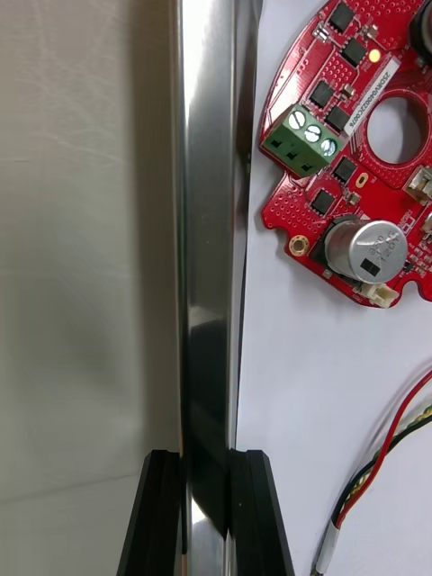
(1) Q: distance between the surface at (338, 516) and the surface at (159, 427)?
(a) 21.9 cm (b) 45.5 cm (c) 10.6 cm (d) 94.3 cm
Solution: c
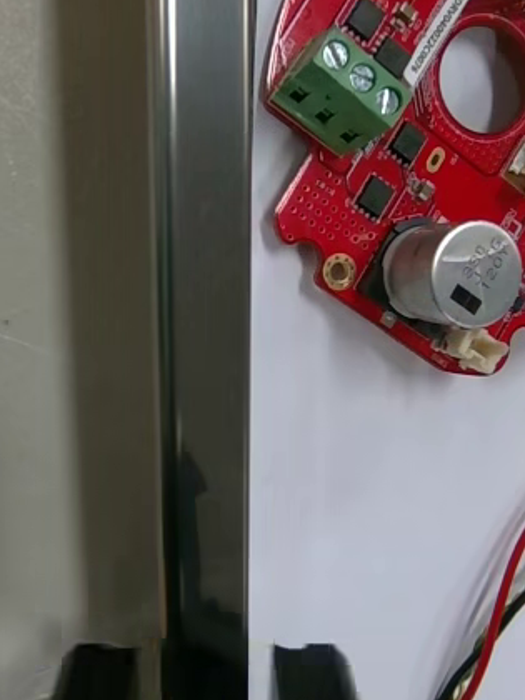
(2) Q: distance between the circuit board near (464, 130) and the surface at (90, 504)?
(a) 4.0 cm (b) 8.8 cm
Solution: b
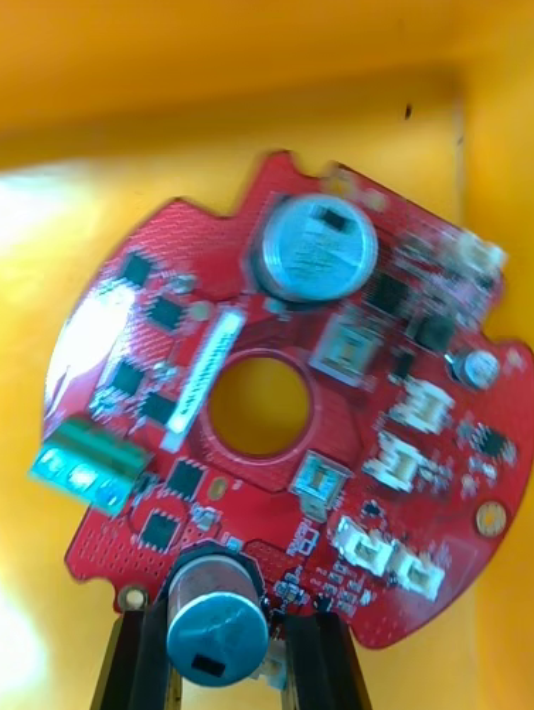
(3) Q: distance between the surface at (513, 241) and the surface at (105, 444)?
(a) 8.6 cm (b) 4.5 cm
Solution: a
